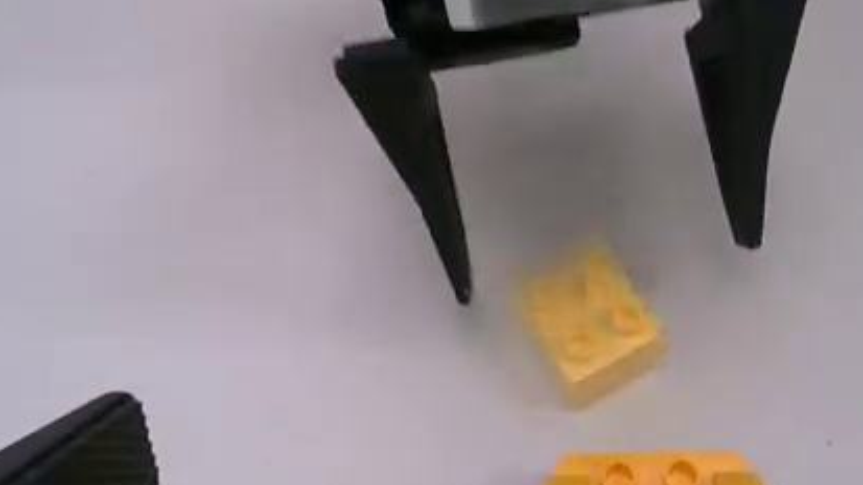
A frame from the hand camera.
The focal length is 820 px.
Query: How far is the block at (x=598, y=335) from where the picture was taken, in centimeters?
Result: Close to 24.4 cm.
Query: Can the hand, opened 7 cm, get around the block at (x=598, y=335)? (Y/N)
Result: Y.
